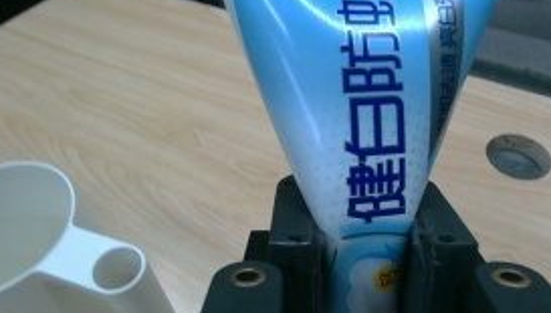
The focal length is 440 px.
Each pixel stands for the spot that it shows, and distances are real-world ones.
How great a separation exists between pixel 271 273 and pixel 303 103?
0.094ft

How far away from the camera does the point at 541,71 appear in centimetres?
134.2

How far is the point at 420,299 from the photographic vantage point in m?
0.075

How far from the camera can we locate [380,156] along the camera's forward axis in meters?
0.075

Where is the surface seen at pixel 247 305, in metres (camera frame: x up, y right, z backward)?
(-0.021, -0.004, -0.062)

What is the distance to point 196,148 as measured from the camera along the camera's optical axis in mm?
367

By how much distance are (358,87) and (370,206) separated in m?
0.021

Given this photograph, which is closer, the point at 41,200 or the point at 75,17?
the point at 41,200

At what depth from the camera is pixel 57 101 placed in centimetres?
42.3

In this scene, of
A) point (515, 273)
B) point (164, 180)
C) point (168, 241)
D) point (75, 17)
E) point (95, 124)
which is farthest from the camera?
point (75, 17)

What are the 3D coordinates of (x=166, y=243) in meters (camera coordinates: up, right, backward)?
(-0.060, -0.074, -0.307)

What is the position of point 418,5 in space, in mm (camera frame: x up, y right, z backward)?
(25, 24, -72)

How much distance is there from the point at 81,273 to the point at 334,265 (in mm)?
134

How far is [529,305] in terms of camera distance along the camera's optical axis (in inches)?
2.32

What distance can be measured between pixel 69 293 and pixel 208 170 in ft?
0.536

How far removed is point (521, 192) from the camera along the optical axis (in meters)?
0.306

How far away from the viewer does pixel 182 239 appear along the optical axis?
0.307m

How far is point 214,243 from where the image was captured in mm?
303

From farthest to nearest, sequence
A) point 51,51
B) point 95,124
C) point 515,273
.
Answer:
point 51,51 > point 95,124 > point 515,273

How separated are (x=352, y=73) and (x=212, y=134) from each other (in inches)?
12.23

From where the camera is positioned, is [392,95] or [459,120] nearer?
[392,95]

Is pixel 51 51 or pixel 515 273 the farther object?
pixel 51 51

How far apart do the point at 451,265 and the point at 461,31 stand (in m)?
0.040
